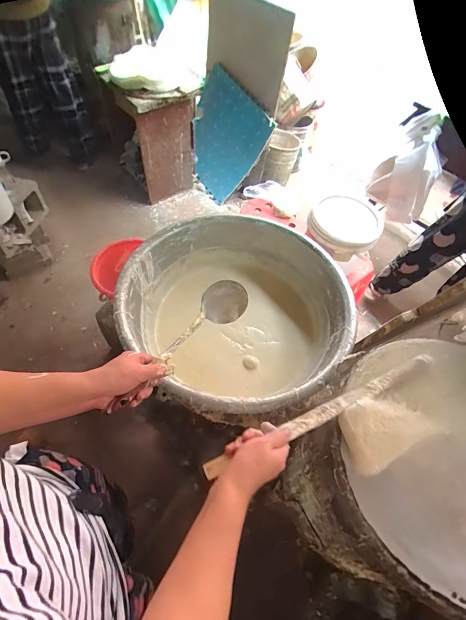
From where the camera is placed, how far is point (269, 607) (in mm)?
1019

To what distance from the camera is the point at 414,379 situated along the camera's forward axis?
520mm

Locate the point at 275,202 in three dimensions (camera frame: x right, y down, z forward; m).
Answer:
(0.220, -0.554, 1.635)

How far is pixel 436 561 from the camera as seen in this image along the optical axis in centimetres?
39.8

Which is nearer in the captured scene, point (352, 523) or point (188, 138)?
point (352, 523)

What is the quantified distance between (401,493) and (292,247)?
0.701 meters

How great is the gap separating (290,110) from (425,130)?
94.6cm

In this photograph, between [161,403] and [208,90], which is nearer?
[161,403]

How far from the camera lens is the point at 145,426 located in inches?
48.35

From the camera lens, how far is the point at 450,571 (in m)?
0.393

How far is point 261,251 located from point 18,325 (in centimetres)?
124.5

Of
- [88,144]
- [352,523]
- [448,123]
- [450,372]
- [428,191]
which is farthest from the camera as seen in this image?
[88,144]

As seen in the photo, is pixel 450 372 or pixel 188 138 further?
pixel 188 138

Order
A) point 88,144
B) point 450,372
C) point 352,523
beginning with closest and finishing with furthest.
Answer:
point 352,523, point 450,372, point 88,144

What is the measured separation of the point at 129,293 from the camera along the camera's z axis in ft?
2.619

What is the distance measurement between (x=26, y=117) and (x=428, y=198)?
2.372 m

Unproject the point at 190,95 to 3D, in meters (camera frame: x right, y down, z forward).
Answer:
(-0.229, -1.163, 1.723)

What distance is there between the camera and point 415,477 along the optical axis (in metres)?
0.448

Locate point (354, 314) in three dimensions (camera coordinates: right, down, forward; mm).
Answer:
(298, 12, 783)

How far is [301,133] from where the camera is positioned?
2244mm

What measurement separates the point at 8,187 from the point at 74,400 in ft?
5.042

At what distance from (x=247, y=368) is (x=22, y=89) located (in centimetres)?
197.3

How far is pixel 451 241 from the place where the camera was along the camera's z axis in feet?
4.392
